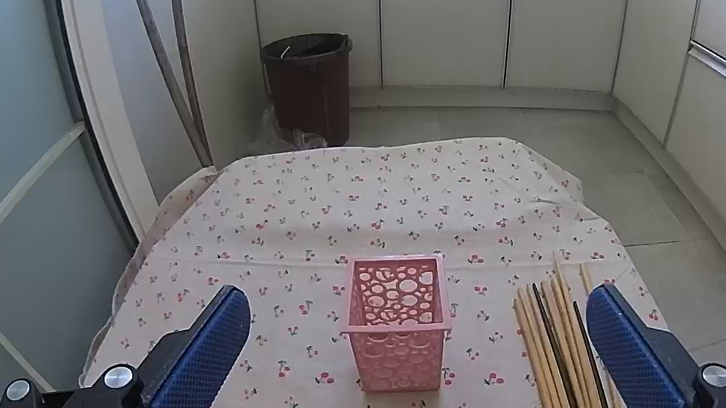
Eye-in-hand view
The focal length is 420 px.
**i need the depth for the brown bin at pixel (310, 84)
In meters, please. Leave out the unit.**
1.043

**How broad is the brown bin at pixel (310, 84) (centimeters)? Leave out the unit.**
22.2

